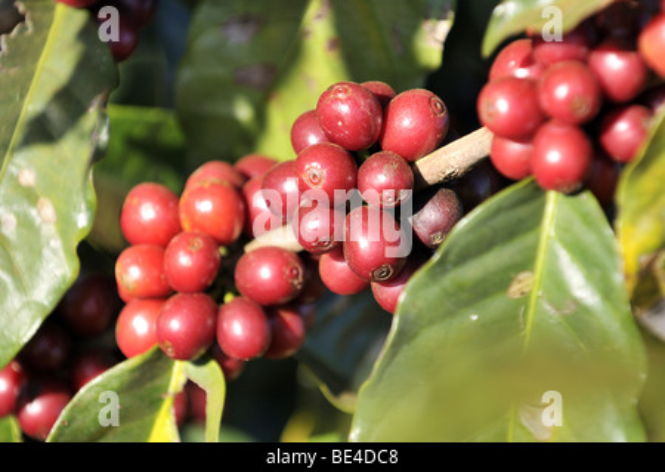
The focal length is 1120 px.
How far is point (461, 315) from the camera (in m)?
0.20
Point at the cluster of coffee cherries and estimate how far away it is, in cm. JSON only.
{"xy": [296, 206], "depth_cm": 22.6}
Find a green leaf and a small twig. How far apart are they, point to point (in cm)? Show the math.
Green leaf: pixel (513, 332), depth ~ 20.5 cm
Small twig: pixel (424, 178), depth ~ 21.0 cm
Offset in the image plane ~ 3.3 cm
Depth offset = 21.0 - 20.5 = 0.5 cm
Distance = sqrt(offset in the image plane**2 + depth offset**2) = sqrt(3.3**2 + 0.5**2) = 3.3 cm
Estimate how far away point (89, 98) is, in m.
0.25
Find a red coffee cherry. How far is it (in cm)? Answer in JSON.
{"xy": [374, 243], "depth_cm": 20.5}
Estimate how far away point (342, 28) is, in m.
0.28
